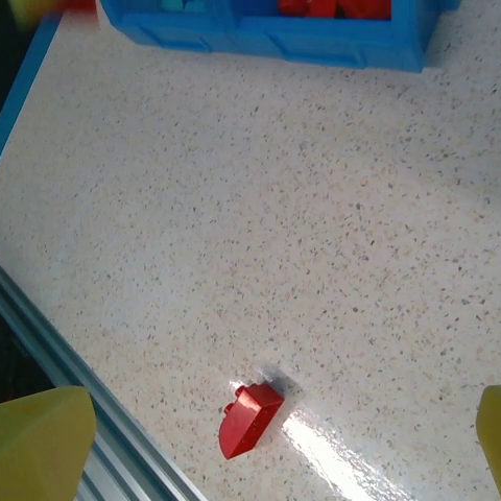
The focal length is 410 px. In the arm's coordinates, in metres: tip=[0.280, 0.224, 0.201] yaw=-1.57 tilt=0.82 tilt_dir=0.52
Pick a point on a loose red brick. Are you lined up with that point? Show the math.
Loose red brick: pixel (249, 420)
Where the gripper would land, going straight down: (426, 370)
Offset right in the image ~ -0.113 m
Offset up in the image ~ -0.033 m
Image right, in the arm's axes = (cos(yaw), sin(yaw)) = (cos(-1.57), sin(-1.57)) = (0.001, -1.000)
Image up, in the arm's axes = (-sin(yaw), cos(yaw)) = (1.000, 0.001)
Move = offset right * image right + offset up * image up = -0.113 * (0.001, -1.000) + (-0.033) * (1.000, 0.001) = (-0.033, 0.113) m
Goal = tip + move = (0.280, 0.224) + (-0.033, 0.113) = (0.247, 0.337) m
Distance to move = sqrt((-0.033)**2 + 0.113**2) = 0.118 m
Lined up (within 0.02 m)? 0.118 >= 0.02, so no
